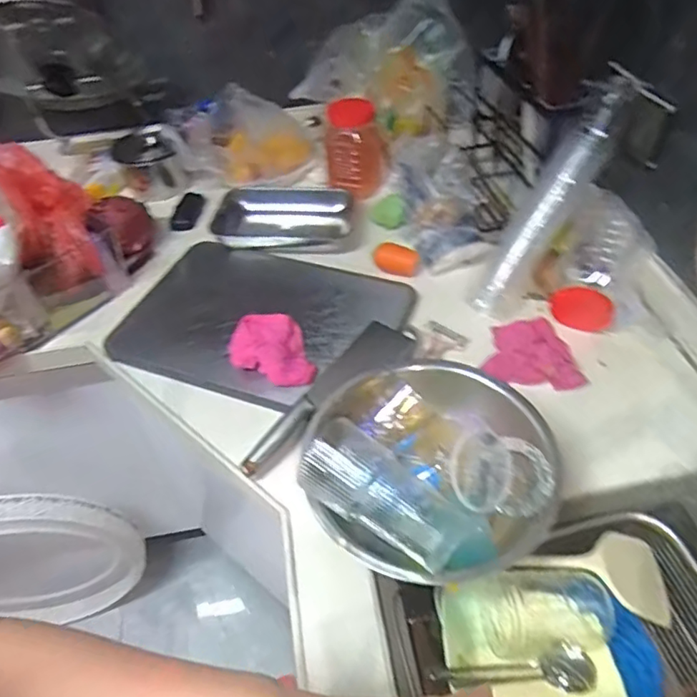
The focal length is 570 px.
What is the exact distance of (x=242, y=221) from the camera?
108.9 cm

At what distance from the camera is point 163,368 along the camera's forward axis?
0.85 meters

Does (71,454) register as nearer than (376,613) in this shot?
No

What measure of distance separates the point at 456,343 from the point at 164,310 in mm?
486

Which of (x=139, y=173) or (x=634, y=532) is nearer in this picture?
(x=634, y=532)

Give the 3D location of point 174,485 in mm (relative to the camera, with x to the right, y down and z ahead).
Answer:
(-419, 331, 1363)

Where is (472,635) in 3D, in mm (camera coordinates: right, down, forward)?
(134, 310, 610)

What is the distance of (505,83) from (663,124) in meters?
0.36

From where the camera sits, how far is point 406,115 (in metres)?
1.14

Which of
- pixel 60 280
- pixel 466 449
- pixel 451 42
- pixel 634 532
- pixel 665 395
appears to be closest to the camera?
pixel 466 449

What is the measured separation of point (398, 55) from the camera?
113.4 centimetres

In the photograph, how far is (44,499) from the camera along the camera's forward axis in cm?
115.2

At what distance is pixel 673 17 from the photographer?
3.118 feet

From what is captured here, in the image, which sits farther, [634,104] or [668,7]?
[668,7]

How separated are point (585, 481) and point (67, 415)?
0.92m

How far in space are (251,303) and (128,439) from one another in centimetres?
48.3

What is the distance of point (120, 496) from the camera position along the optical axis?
1328 millimetres

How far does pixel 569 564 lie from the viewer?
0.62m

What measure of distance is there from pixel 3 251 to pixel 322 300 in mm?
488

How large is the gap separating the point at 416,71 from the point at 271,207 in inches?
16.51

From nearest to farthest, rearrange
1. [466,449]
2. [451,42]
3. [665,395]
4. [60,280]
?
1. [466,449]
2. [665,395]
3. [60,280]
4. [451,42]

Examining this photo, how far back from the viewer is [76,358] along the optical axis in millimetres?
928

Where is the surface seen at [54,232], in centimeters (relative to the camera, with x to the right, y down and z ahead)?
(-49.0, -19.3, 93.9)
